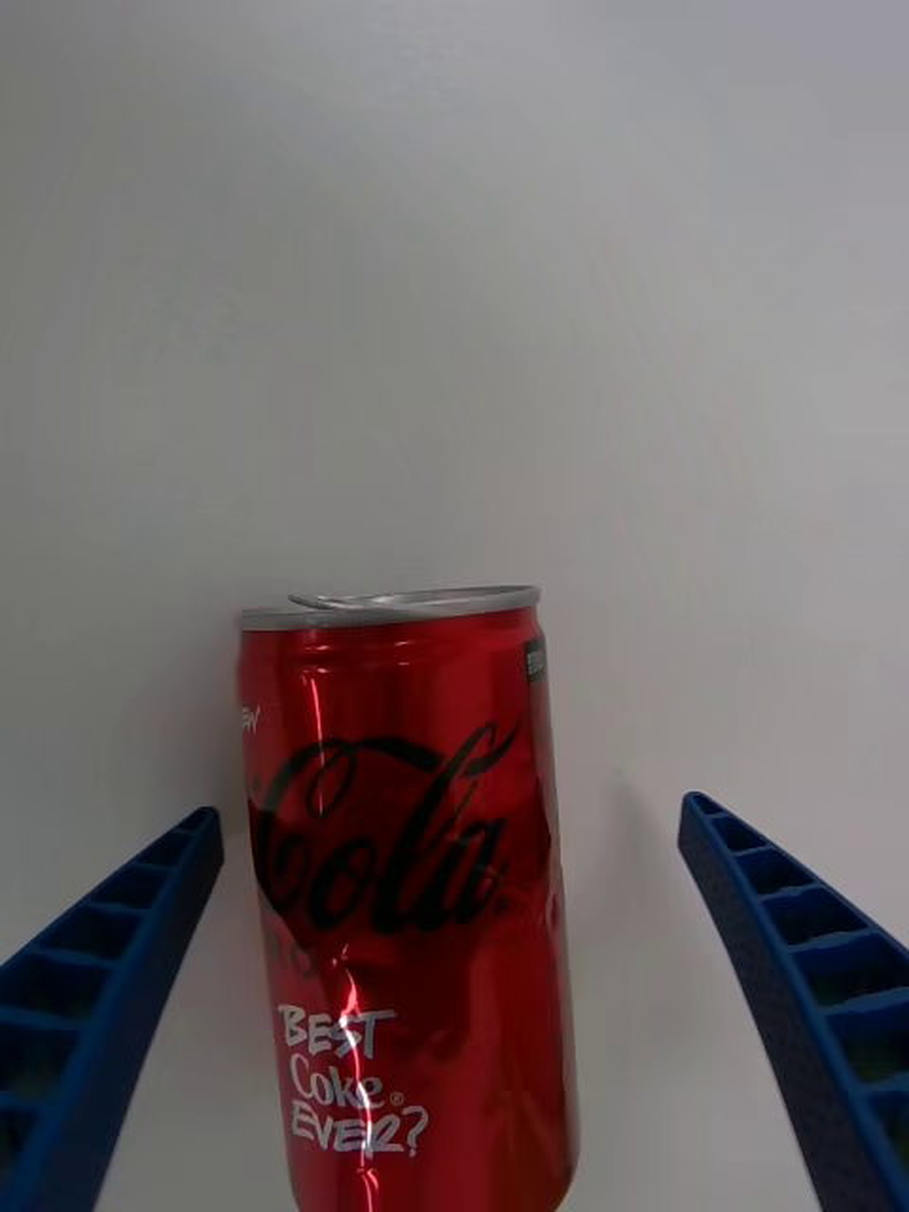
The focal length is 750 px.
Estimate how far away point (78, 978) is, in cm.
9.8
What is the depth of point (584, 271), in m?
0.168
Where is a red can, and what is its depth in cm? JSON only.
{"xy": [402, 798], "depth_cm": 10.4}
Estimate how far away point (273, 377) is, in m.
0.147
